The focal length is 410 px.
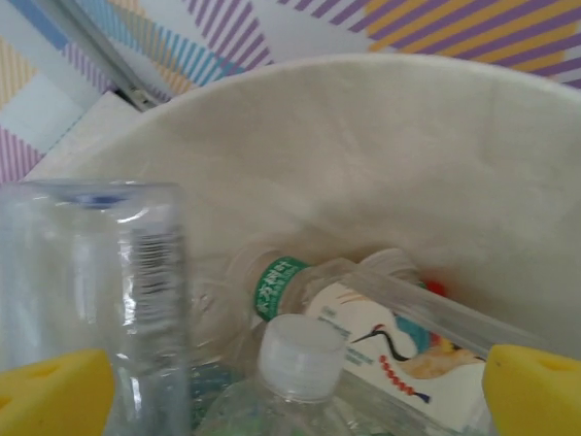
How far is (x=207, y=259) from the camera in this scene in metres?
0.210

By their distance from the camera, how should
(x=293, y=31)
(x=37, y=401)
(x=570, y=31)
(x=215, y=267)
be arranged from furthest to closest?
1. (x=293, y=31)
2. (x=215, y=267)
3. (x=570, y=31)
4. (x=37, y=401)

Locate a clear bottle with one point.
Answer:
(94, 297)

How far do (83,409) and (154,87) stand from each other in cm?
60.2

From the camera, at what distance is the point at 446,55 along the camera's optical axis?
0.583 feet

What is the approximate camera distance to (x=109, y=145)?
0.496 ft

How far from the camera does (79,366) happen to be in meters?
0.081

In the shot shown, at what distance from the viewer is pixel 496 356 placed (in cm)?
8.9

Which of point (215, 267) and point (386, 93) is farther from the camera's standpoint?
point (215, 267)

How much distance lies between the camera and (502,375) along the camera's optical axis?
3.40 inches

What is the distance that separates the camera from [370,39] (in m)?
0.203

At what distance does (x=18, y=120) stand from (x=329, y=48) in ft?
1.678

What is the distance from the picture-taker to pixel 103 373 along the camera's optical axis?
91mm

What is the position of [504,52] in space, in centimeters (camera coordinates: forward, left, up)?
(15.7, -8.4, 6.5)

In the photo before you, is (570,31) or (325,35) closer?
(570,31)

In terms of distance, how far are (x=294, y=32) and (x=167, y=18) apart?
173 mm

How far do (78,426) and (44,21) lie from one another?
0.593 metres

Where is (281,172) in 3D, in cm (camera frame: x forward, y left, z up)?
(18.6, 0.4, 2.1)
